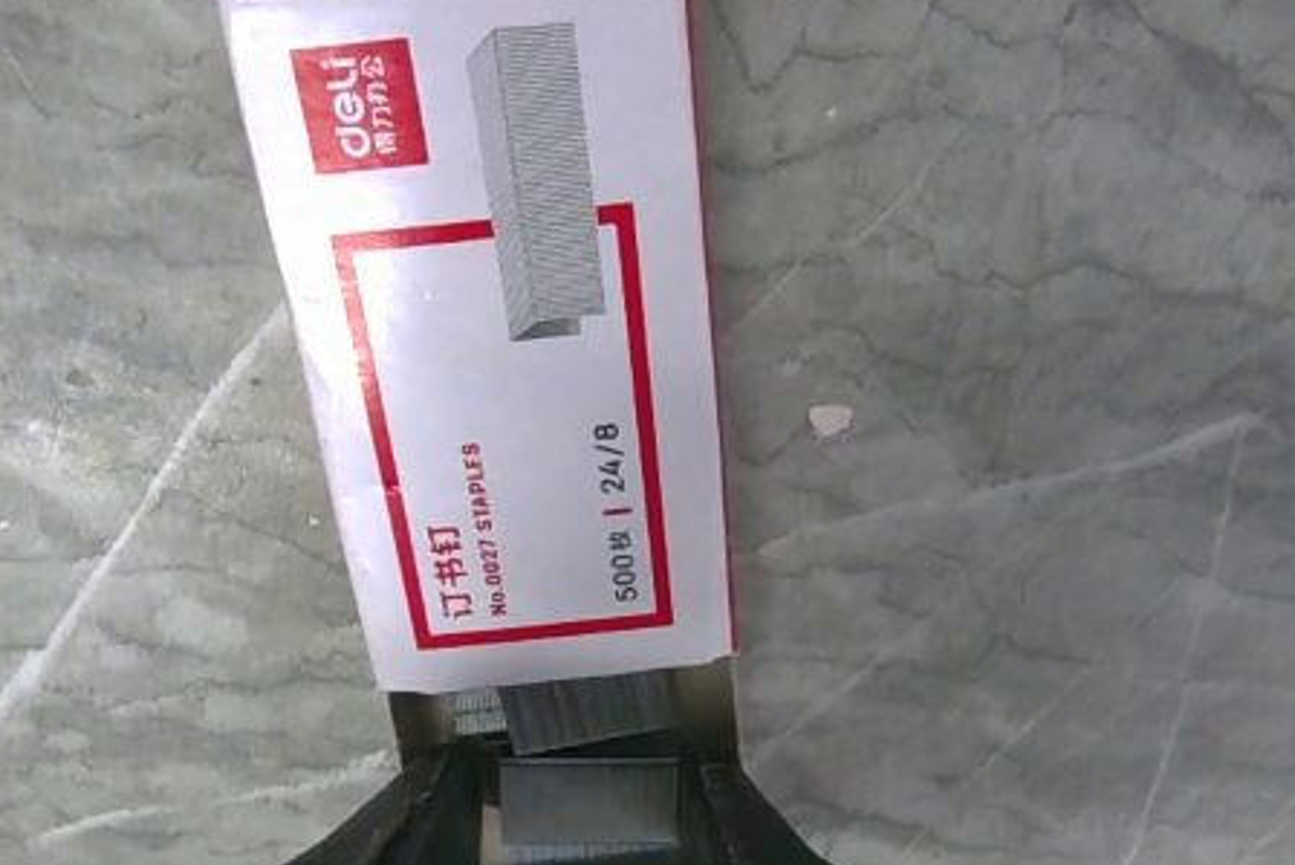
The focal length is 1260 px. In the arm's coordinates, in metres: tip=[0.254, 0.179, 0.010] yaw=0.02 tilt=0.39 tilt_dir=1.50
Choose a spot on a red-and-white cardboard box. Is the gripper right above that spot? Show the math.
Red-and-white cardboard box: pixel (469, 94)
Going straight down, the gripper lands at: (575, 774)
Offset right in the image ≈ -0.006 m
Offset up in the image ≈ 0.076 m
Image right, in the arm's axes = (cos(yaw), sin(yaw)) = (cos(0.02), sin(0.02)) = (1.000, 0.020)
Image up, in the arm's axes = (-sin(yaw), cos(yaw)) = (-0.020, 1.000)
Move = offset right · image right + offset up · image up = -0.006 · (1.000, 0.020) + 0.076 · (-0.020, 1.000) = (-0.008, 0.076) m
Target = tip + move = (0.254, 0.179) + (-0.008, 0.076) = (0.246, 0.255) m
Distance to move = √((-0.008)² + 0.076²) = 0.076 m
Lined up (within 0.02 m)? 0.076 ≥ 0.02, so no
